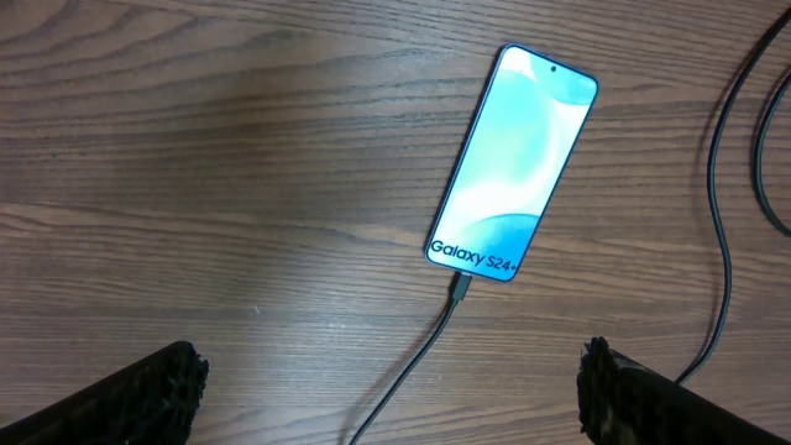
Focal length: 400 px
Please estimate how far the phone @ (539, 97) lies ahead of the gripper tips along its pointing axis. Give it in mm. Digits only.
214
Report the horizontal and vertical correction that brings the gripper in line with the phone. Give it in mm. Digits only. Use signs: + is left and up.
-98, 30
